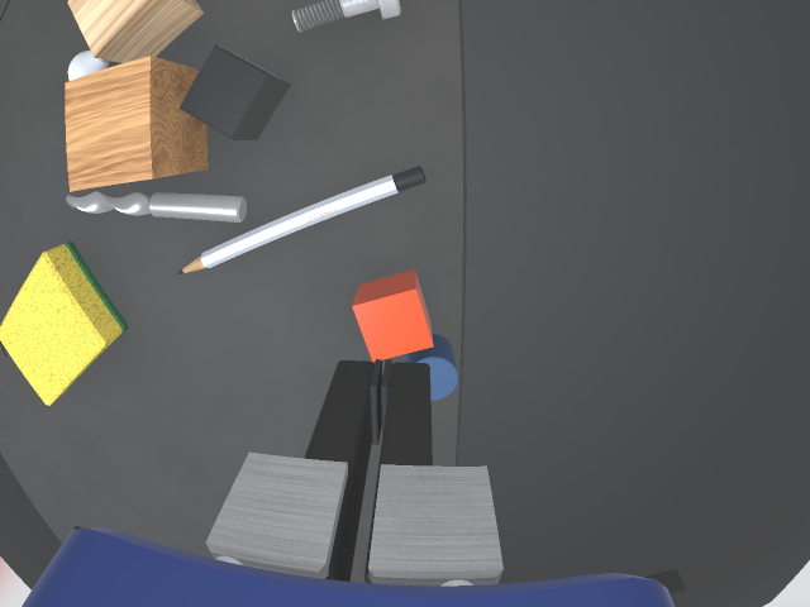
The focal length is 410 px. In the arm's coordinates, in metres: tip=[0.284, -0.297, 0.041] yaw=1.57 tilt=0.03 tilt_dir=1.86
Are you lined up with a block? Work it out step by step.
Block: pixel (392, 316)
Where the gripper would land: (390, 319)
Offset right in the image ≈ 0.001 m
Offset up in the image ≈ 0.001 m
Image right, in the arm's axes = (cos(yaw), sin(yaw)) = (cos(1.57), sin(1.57)) = (0.001, 1.000)
Image up, in the arm's axes = (-sin(yaw), cos(yaw)) = (-1.000, 0.001)
Move = offset right × image right + offset up × image up = 0.001 × (0.001, 1.000) + 0.001 × (-1.000, 0.001) = (-0.001, 0.001) m
New position = tip + move = (0.284, -0.297) + (-0.001, 0.001) = (0.283, -0.296) m
Length of the move = √((-0.001)² + 0.001²) = 0.001 m
Lined up (within 0.02 m)? 0.001 < 0.02, so yes
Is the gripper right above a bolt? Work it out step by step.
Bolt: pixel (339, 9)
Where the gripper would land: (390, 319)
Offset right in the image ≈ -0.024 m
Offset up in the image ≈ 0.139 m
Image right, in the arm's axes = (cos(yaw), sin(yaw)) = (cos(1.57), sin(1.57)) = (0.001, 1.000)
Image up, in the arm's axes = (-sin(yaw), cos(yaw)) = (-1.000, 0.001)
Move = offset right × image right + offset up × image up = -0.024 × (0.001, 1.000) + 0.139 × (-1.000, 0.001) = (-0.139, -0.024) m
New position = tip + move = (0.284, -0.297) + (-0.139, -0.024) = (0.145, -0.321) m
Length of the move = √((-0.139)² + (-0.024)²) = 0.141 m
Lined up (within 0.02 m)? 0.141 ≥ 0.02, so no
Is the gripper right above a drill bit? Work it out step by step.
Drill bit: pixel (166, 205)
Where the gripper would land: (390, 319)
Offset right in the image ≈ -0.114 m
Offset up in the image ≈ 0.052 m
Image right, in the arm's axes = (cos(yaw), sin(yaw)) = (cos(1.57), sin(1.57)) = (0.001, 1.000)
Image up, in the arm's axes = (-sin(yaw), cos(yaw)) = (-1.000, 0.001)
Move = offset right × image right + offset up × image up = -0.114 × (0.001, 1.000) + 0.052 × (-1.000, 0.001) = (-0.052, -0.114) m
New position = tip + move = (0.284, -0.297) + (-0.052, -0.114) = (0.232, -0.411) m
Length of the move = √((-0.052)² + (-0.114)²) = 0.125 m
Lined up (within 0.02 m)? 0.125 ≥ 0.02, so no
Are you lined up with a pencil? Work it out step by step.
Pencil: pixel (309, 216)
Where the gripper would land: (390, 319)
Offset right in the image ≈ -0.039 m
Offset up in the image ≈ 0.043 m
Image right, in the arm's axes = (cos(yaw), sin(yaw)) = (cos(1.57), sin(1.57)) = (0.001, 1.000)
Image up, in the arm's axes = (-sin(yaw), cos(yaw)) = (-1.000, 0.001)
Move = offset right × image right + offset up × image up = -0.039 × (0.001, 1.000) + 0.043 × (-1.000, 0.001) = (-0.043, -0.039) m
New position = tip + move = (0.284, -0.297) + (-0.043, -0.039) = (0.241, -0.336) m
Length of the move = √((-0.043)² + (-0.039)²) = 0.058 m
Lined up (within 0.02 m)? 0.058 ≥ 0.02, so no
